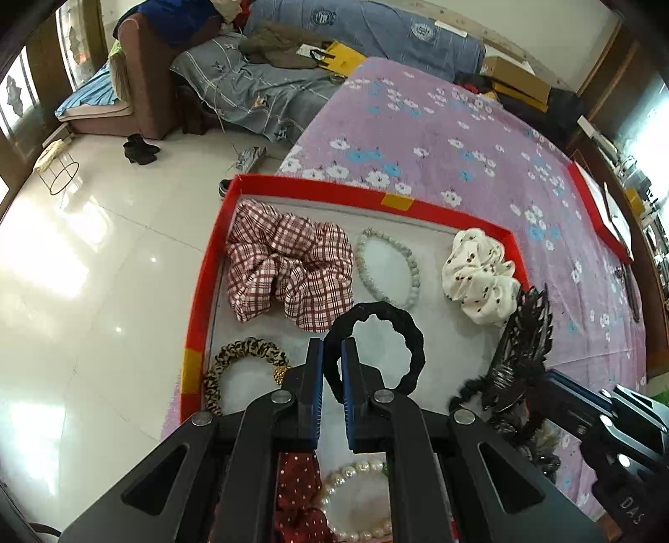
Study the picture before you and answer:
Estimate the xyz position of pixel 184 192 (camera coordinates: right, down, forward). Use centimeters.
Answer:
(-76.3, -41.1, 111.4)

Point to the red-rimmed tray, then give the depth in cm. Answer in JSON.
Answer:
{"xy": [201, 284], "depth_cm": 13.5}

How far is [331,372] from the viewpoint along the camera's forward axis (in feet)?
0.405

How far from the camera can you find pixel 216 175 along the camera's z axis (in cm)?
118.2

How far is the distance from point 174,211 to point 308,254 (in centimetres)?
121.5

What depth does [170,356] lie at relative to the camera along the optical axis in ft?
2.615

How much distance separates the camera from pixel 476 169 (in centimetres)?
30.2

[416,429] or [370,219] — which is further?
[370,219]

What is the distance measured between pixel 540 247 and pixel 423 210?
8.23 inches

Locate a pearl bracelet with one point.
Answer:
(356,473)

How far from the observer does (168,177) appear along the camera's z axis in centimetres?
113.9

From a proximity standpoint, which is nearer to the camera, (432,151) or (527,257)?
(527,257)

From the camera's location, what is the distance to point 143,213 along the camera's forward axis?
1.031m

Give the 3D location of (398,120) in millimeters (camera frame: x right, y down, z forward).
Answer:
(90, -213, 312)

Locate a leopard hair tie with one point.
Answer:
[246, 351]

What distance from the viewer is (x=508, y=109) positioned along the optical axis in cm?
83.8

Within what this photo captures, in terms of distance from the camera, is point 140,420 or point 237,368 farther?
point 140,420

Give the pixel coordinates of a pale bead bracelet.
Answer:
(387, 267)

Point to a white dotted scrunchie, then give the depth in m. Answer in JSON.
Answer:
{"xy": [482, 276], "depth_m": 0.164}

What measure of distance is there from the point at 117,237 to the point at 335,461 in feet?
4.599

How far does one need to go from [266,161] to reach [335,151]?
116.3 cm

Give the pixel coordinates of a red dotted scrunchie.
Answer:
[299,502]

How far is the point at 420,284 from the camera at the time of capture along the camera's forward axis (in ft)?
0.637
